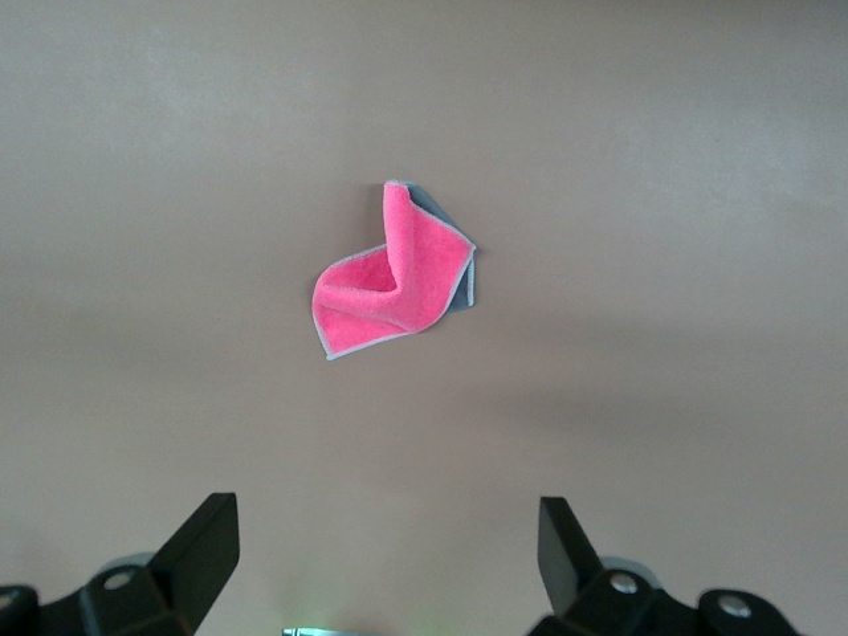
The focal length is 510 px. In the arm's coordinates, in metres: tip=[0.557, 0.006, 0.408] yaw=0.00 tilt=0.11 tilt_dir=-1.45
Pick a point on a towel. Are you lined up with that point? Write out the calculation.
Towel: at (392, 277)
Where the gripper would land: (408, 296)
Offset right in the image ~ -0.016 m
Offset up in the image ~ 0.016 m
Image right, in the arm's axes = (cos(yaw), sin(yaw)) = (cos(0.00), sin(0.00)) = (1.000, 0.000)
Image up, in the arm's axes = (-sin(yaw), cos(yaw)) = (0.000, 1.000)
Move = offset right * image right + offset up * image up = -0.016 * (1.000, 0.000) + 0.016 * (0.000, 1.000) = (-0.016, 0.016) m
Target = tip + move = (0.557, 0.006) + (-0.016, 0.016) = (0.541, 0.022) m
Length of the move = sqrt((-0.016)**2 + 0.016**2) = 0.023 m
Lined up (within 0.02 m)? 0.023 >= 0.02, so no
